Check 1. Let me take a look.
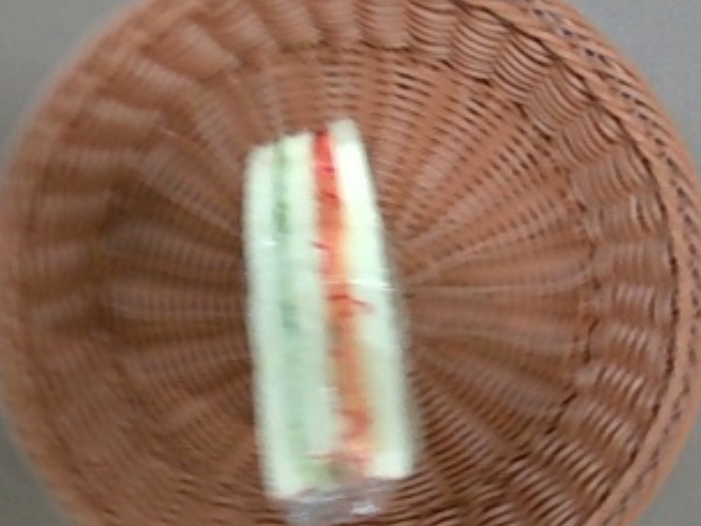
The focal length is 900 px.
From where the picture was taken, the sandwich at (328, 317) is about 31 centimetres away.
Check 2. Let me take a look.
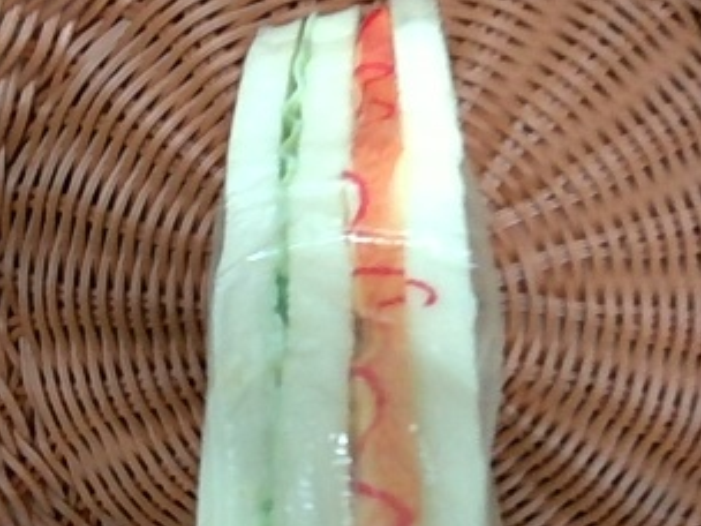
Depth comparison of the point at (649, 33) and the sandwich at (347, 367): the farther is the point at (649, 33).
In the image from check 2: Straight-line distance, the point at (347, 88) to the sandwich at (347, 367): 6 centimetres.
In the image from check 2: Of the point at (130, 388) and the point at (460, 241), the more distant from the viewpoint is the point at (130, 388).
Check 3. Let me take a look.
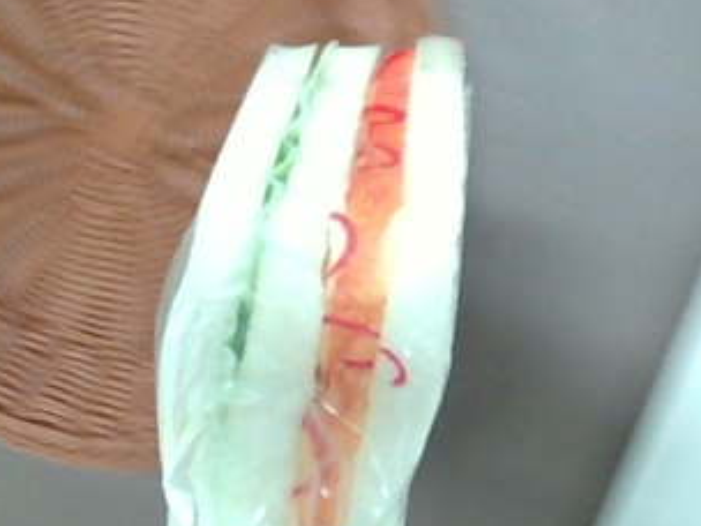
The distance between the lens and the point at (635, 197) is 39 centimetres.
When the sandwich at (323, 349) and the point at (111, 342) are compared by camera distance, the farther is the point at (111, 342).
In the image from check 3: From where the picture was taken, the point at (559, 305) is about 40 centimetres away.
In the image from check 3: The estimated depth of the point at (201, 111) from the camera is 41 centimetres.
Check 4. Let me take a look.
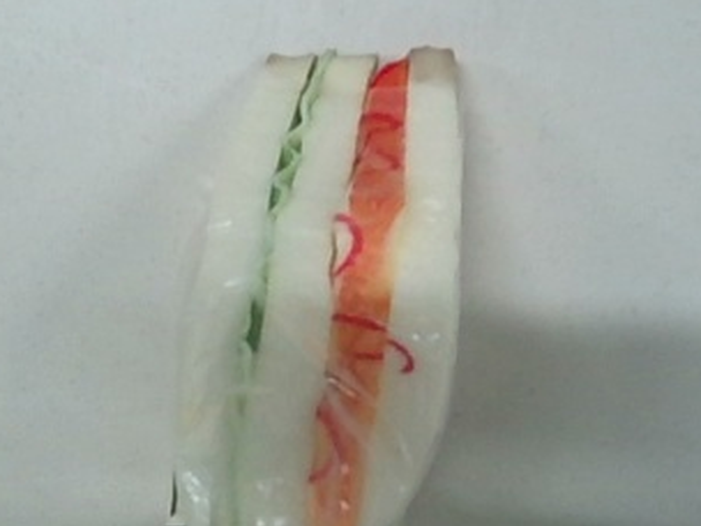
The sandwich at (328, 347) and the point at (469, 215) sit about 9 centimetres from each other.
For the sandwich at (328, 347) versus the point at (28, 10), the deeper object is the point at (28, 10).
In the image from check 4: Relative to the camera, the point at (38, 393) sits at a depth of 23 centimetres.
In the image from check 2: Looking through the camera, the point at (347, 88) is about 18 centimetres away.
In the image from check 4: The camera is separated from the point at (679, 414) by 23 centimetres.
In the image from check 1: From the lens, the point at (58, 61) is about 39 centimetres away.
